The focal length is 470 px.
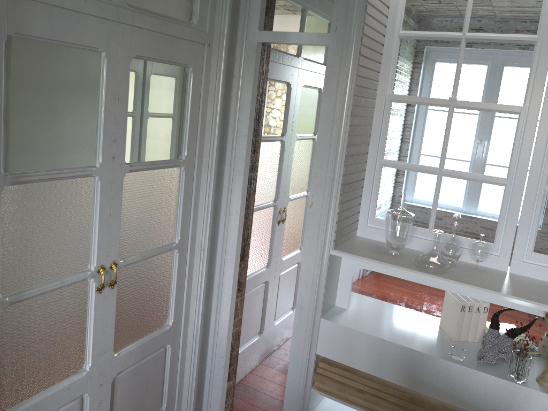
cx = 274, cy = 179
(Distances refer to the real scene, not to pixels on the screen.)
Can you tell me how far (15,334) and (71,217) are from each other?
0.43 meters

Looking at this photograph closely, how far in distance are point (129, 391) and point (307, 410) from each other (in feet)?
2.87

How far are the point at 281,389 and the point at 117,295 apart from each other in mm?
1581

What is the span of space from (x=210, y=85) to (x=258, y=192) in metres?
0.89

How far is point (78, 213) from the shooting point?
5.82ft

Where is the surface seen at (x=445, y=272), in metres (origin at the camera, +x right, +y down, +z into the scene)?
(0.74, 0.41, 2.06)

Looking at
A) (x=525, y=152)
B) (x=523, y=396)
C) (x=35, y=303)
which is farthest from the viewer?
(x=525, y=152)

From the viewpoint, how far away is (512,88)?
212 centimetres

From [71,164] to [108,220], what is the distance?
0.95 feet

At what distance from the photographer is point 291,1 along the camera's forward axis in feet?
7.38

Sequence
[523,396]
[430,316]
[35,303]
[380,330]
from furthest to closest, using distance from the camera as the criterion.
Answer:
1. [430,316]
2. [380,330]
3. [523,396]
4. [35,303]

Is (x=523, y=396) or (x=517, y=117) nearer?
(x=523, y=396)

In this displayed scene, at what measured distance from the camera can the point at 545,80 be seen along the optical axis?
2.03 m

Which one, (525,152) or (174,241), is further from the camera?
(174,241)

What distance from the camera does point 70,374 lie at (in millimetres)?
1875

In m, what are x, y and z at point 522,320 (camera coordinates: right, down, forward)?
(2.45, 1.39, 4.67)

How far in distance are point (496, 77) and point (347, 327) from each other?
1.34 meters

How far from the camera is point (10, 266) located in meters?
1.57

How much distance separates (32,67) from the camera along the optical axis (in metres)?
1.51

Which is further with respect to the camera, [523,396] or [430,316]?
[430,316]

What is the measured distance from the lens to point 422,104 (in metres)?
2.29

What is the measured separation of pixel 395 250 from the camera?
7.34ft

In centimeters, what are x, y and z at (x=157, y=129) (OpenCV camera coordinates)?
(-51, -21, 206)
